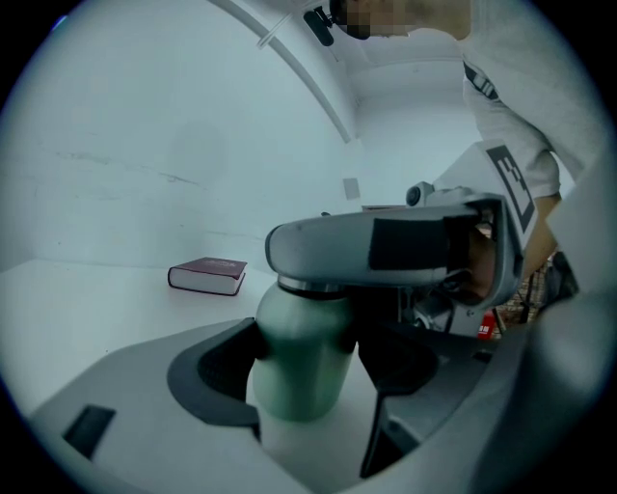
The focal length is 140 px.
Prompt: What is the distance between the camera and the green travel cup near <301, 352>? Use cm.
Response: 7.9 centimeters.

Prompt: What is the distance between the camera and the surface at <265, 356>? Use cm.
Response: 8.7 centimeters.

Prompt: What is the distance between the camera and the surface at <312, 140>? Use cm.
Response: 92.1 centimeters.

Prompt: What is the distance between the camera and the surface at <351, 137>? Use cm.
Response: 141.0 centimeters.

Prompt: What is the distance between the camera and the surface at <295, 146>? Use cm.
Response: 78.2 centimeters.

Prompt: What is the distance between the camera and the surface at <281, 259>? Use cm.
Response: 6.0 centimeters.

